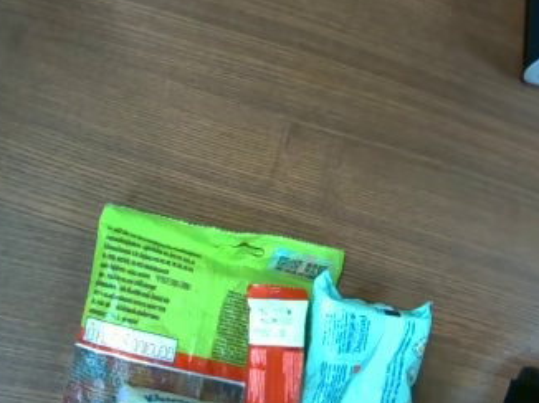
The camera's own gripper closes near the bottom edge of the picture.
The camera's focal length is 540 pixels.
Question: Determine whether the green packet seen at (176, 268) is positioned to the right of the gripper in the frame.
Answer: nope

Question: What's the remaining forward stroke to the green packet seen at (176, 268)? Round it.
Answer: 17 centimetres

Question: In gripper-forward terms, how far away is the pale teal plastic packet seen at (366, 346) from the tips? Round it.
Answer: 16 centimetres

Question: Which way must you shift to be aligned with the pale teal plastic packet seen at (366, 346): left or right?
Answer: right

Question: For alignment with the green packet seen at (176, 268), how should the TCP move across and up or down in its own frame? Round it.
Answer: left by 3 centimetres, down by 8 centimetres

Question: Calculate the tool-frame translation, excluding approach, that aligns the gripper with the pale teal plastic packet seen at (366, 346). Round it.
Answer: right by 7 centimetres, down by 12 centimetres

